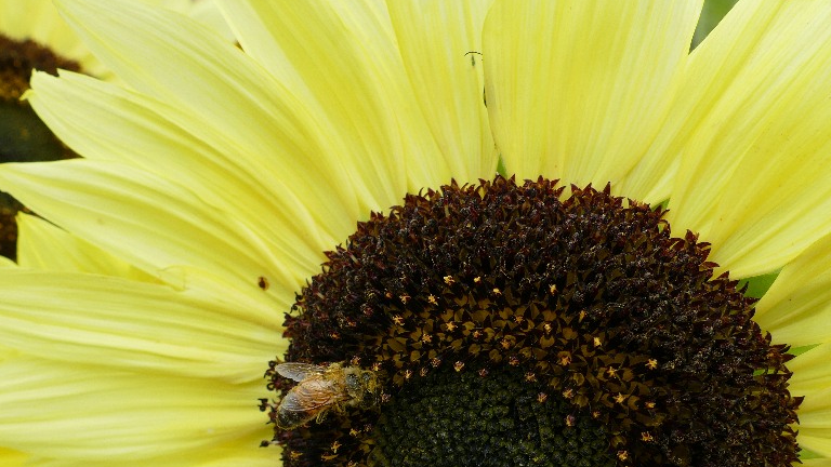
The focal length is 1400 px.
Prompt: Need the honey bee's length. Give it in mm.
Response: In real life, the honey bee is about 13 millimetres long.

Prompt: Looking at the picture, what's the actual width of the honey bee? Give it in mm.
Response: From the image, the width of the honey bee is estimated at 7 millimetres.

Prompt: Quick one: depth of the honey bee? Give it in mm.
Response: The image puts the honey bee at a depth of 177 millimetres.

